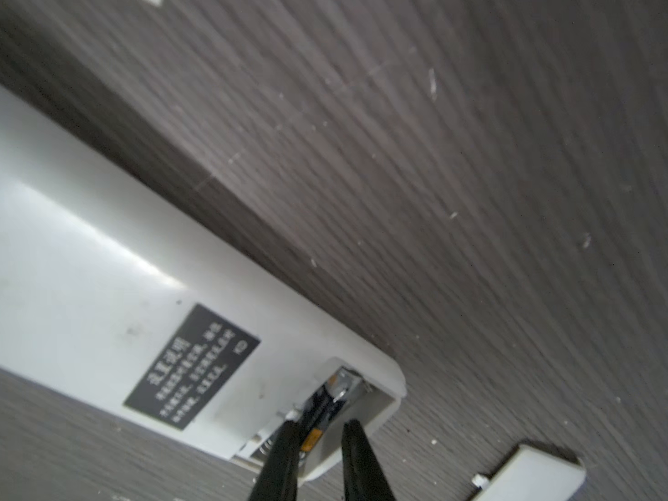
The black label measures 1.7 centimetres across.
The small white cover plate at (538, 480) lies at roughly 12.3 centimetres from the camera.
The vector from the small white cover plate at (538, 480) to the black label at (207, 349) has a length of 14.0 centimetres.
